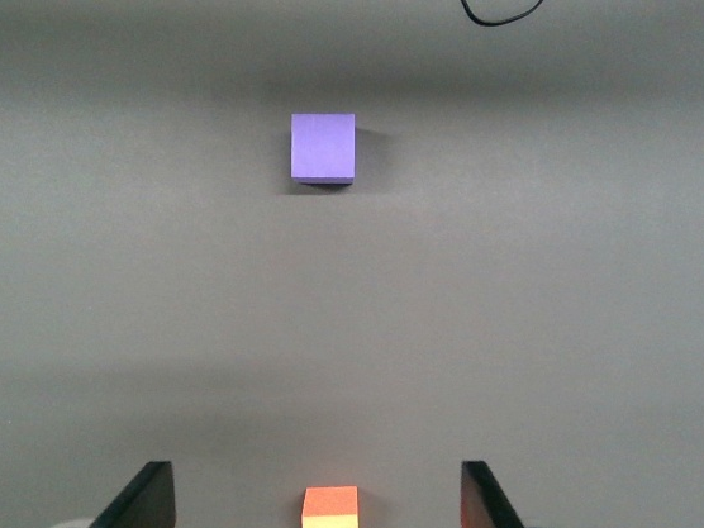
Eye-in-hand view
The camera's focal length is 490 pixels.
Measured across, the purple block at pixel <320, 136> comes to 5.9cm.
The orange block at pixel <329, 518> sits 53.2cm from the camera.
